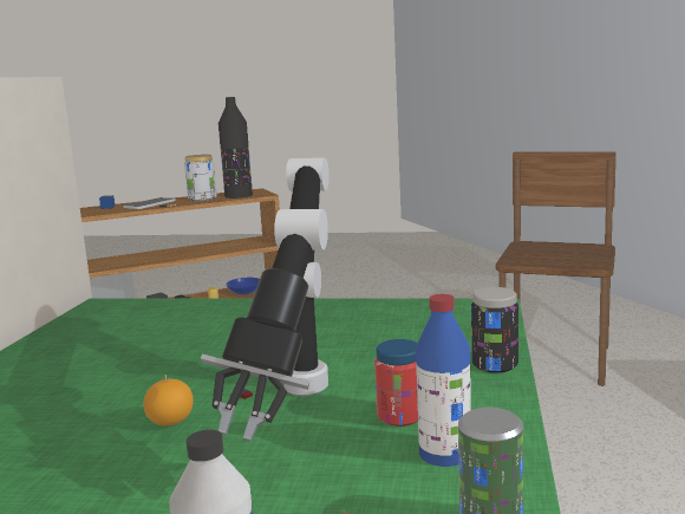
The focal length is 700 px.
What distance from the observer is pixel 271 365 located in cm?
80.5

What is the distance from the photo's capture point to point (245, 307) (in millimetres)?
1506

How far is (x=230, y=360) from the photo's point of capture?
0.818 m

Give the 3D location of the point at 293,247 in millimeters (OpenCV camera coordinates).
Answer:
(-60, -12, 869)

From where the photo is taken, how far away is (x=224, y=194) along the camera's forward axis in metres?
2.243

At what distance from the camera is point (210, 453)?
59.7 cm

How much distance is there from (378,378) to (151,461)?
309mm

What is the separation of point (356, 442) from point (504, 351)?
0.993 feet

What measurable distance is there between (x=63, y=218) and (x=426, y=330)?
1.001m

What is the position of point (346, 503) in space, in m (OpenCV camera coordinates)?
(0.005, 0.278, 0.800)

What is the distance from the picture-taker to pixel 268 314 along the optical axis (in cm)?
82.1

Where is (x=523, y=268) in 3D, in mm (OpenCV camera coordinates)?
(690, 46, 2628)

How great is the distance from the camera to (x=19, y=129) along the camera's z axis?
1.394 meters

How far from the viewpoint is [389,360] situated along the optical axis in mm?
939

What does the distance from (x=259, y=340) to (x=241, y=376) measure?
4.4 cm

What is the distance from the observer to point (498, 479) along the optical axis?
0.690 metres

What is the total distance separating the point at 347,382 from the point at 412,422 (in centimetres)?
17.9
